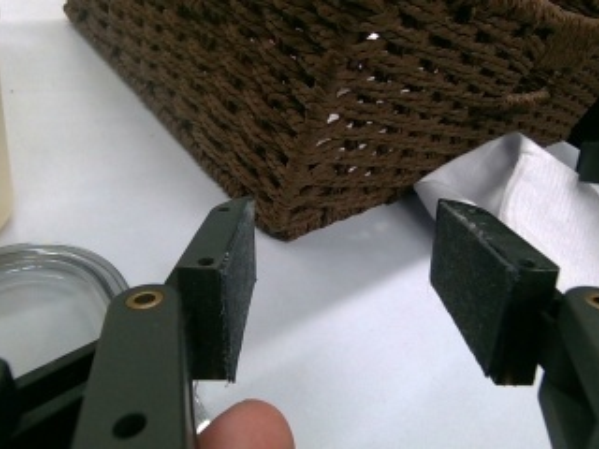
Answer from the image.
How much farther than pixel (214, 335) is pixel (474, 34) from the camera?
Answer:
By about 8.9 cm.
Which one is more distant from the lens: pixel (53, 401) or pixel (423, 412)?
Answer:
pixel (423, 412)
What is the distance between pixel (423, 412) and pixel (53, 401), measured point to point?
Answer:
About 12.2 cm, straight-line.
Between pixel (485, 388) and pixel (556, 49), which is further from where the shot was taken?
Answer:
Pixel (556, 49), by depth.
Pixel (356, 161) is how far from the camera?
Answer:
Roughly 18.7 cm.
